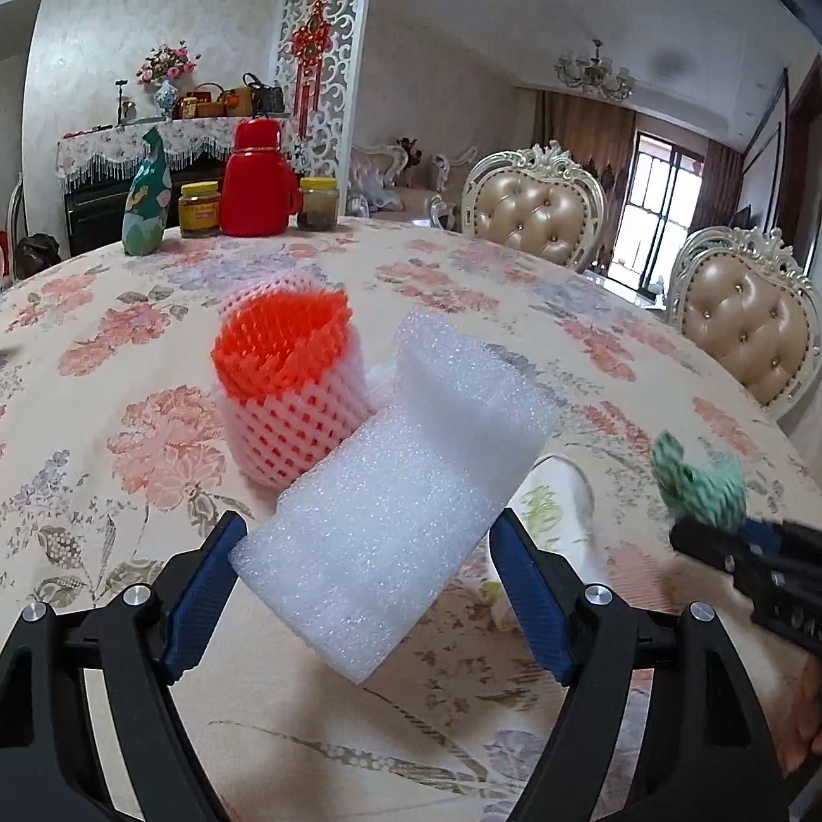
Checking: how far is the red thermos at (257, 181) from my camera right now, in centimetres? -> 60.3 centimetres
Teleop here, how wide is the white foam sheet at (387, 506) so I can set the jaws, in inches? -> 1.9 inches
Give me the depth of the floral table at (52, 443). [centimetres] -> 20.6 centimetres
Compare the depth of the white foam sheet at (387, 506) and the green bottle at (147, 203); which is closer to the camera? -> The white foam sheet
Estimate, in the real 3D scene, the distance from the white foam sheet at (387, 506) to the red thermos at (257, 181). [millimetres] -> 713 millimetres
